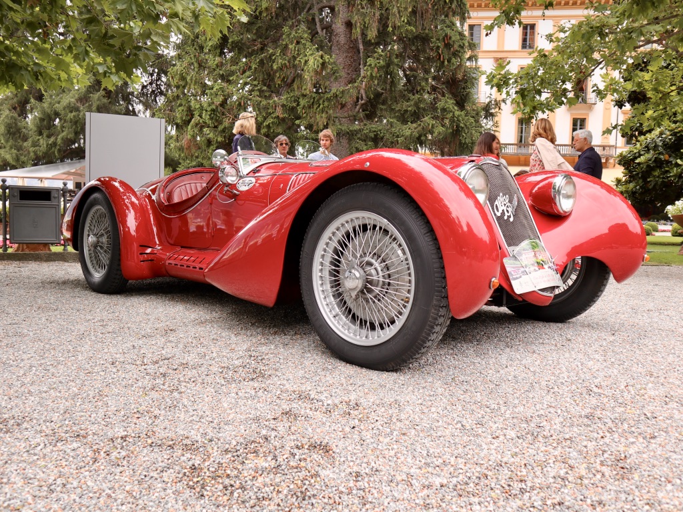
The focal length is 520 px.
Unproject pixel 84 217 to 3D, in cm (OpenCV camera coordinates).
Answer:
(-245, -37, 496)

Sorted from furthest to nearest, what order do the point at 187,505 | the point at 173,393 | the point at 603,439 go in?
the point at 173,393 > the point at 603,439 > the point at 187,505

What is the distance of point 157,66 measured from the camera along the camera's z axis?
2102 cm

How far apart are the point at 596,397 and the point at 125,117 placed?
866 cm

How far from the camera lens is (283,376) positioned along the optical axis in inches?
97.3

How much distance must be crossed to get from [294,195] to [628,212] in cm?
218

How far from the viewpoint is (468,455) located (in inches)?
68.2

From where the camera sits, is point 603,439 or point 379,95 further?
point 379,95

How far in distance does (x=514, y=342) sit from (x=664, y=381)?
2.74ft

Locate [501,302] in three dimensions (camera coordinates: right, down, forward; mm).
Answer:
(897, 260, 2918)

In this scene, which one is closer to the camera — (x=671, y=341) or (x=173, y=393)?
(x=173, y=393)

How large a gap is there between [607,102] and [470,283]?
4285 cm

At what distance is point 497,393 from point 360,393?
0.62 m

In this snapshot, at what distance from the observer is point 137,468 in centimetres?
161

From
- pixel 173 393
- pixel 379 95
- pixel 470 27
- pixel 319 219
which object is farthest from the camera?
pixel 470 27

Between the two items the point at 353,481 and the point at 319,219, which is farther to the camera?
the point at 319,219

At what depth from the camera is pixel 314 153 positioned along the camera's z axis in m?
4.76

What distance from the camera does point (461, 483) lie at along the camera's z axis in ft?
5.13

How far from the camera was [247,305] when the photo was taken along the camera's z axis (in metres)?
4.18

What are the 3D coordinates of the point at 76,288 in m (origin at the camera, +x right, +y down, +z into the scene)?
(-2.54, 0.31, 4.98)

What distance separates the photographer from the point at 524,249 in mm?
2891

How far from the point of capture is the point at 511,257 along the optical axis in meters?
2.74

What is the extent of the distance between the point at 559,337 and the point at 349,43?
1237 centimetres
